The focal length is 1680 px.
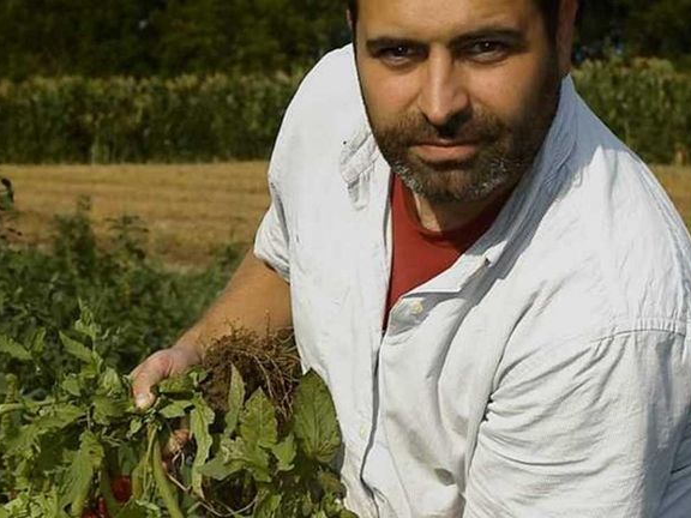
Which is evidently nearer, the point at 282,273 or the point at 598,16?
the point at 282,273

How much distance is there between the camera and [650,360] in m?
2.00

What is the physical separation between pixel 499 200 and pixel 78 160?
2481 centimetres

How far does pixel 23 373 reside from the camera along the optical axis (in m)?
3.88

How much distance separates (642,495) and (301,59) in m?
35.3

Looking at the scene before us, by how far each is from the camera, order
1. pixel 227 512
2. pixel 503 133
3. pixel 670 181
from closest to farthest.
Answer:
pixel 503 133
pixel 227 512
pixel 670 181

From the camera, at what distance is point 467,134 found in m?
2.03

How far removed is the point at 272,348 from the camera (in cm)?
270

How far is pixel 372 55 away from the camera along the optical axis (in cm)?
209

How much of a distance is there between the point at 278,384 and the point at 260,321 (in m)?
0.27

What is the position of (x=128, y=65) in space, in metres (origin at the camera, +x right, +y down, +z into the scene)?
(-4.89, -4.38, 37.92)

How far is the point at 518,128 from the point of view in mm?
2029

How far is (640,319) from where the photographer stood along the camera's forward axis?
6.53 ft

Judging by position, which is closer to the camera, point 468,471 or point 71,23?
point 468,471

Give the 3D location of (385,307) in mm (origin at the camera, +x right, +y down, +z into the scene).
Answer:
(55, 67, 2317)

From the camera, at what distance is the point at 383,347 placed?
2283 mm

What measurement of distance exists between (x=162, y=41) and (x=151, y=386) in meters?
36.1

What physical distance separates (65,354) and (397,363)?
1.88 m

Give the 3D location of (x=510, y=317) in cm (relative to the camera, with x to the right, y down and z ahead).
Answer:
(21, 7, 210)

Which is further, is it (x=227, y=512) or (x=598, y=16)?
(x=598, y=16)

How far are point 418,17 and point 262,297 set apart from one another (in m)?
0.99

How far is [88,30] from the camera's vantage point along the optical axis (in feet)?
125

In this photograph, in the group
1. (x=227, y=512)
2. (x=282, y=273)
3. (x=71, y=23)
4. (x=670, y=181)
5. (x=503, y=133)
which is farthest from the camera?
(x=71, y=23)
